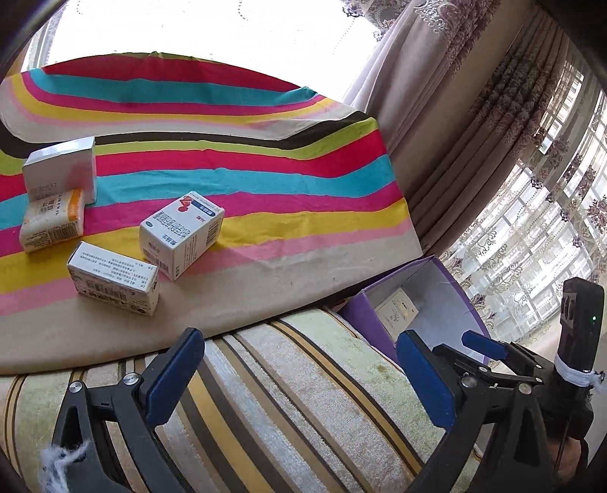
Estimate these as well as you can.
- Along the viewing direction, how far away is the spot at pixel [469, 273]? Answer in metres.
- 0.930 m.
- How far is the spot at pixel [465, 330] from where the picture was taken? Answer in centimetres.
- 40.6 cm.
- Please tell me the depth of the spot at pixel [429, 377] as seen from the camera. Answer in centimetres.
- 7.2 cm.
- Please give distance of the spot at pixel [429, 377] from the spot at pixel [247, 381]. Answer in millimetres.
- 103 mm.
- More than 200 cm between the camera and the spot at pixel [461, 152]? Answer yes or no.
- No.
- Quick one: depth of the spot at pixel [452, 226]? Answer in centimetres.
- 87.8 cm.
